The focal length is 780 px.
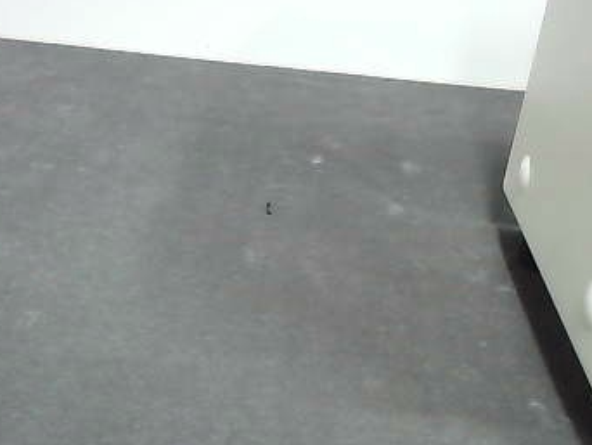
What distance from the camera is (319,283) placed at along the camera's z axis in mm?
395

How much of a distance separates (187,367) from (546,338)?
0.552ft

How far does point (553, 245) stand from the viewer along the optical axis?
13.80 inches

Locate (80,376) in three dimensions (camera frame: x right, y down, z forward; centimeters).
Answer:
(-8.7, 6.2, 31.9)

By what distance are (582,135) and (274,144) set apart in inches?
10.27

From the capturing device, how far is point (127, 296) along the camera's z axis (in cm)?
37.1

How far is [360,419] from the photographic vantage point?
12.03 inches

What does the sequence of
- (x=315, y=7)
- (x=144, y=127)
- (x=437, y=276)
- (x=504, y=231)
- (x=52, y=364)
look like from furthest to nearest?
1. (x=315, y=7)
2. (x=144, y=127)
3. (x=504, y=231)
4. (x=437, y=276)
5. (x=52, y=364)

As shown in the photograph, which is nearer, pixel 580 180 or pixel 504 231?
pixel 580 180

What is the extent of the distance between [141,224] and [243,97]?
0.720 feet

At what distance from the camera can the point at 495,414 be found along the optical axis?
1.027 feet

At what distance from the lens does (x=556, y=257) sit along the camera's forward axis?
1.136ft

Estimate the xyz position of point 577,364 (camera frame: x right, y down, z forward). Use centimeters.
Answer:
(12.8, 6.5, 34.8)

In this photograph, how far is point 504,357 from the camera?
1.143ft

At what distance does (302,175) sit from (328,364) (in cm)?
19.6

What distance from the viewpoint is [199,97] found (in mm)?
620

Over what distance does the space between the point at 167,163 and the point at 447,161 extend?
19.1 cm

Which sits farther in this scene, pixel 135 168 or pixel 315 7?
pixel 315 7

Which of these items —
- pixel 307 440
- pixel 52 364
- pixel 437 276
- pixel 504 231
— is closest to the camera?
pixel 307 440

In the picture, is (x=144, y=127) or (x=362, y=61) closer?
(x=144, y=127)

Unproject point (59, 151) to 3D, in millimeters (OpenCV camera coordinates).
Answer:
(-147, -43, 510)

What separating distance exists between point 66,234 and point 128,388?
0.431 feet

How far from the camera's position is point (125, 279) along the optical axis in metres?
0.385
